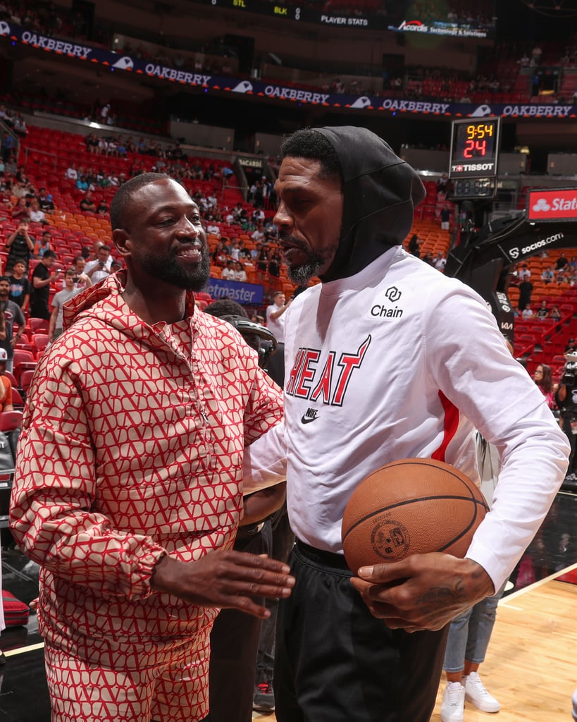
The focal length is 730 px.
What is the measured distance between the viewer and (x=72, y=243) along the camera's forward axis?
14859 millimetres

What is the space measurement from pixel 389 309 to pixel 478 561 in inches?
23.0

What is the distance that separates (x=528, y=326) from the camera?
1747cm

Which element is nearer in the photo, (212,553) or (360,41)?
(212,553)

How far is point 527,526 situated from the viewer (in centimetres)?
136

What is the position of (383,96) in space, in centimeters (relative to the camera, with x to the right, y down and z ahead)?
(328, -910, 2512)

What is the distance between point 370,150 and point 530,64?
28079mm

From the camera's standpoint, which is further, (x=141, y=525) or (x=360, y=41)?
(x=360, y=41)

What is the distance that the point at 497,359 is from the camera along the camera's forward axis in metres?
1.49

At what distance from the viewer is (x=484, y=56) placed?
1086 inches

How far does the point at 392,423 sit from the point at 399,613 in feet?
1.41

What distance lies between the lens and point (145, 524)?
1.68 metres

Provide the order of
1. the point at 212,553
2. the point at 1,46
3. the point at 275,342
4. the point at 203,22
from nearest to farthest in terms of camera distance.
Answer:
the point at 212,553, the point at 275,342, the point at 1,46, the point at 203,22

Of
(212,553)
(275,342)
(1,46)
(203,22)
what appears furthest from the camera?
(203,22)

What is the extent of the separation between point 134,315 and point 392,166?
717 mm

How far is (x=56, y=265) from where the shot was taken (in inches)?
501

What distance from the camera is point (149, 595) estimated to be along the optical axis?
5.03 feet

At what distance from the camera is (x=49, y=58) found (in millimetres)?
22297

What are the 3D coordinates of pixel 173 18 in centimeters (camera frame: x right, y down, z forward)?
(-404, -1202, 2559)

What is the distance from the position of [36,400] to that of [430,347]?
2.88ft

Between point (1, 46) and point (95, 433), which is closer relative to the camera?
point (95, 433)

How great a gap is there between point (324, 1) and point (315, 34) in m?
1.76

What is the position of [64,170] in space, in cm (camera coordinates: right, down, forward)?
(-599, -507, 1945)
